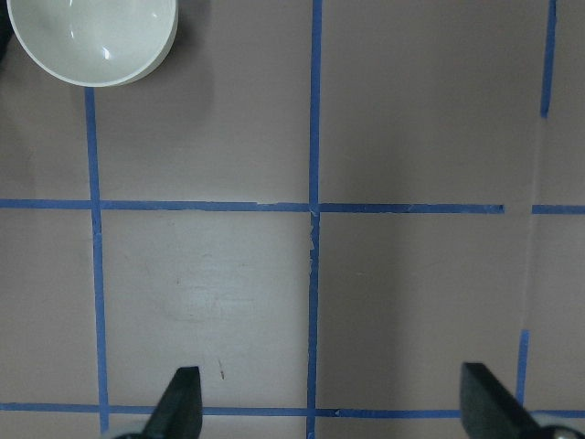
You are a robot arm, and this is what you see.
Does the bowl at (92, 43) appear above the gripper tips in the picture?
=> Yes
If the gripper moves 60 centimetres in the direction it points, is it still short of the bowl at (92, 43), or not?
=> No
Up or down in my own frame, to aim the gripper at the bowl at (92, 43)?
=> Up
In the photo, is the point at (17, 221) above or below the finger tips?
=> Above
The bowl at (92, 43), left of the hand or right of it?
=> Left
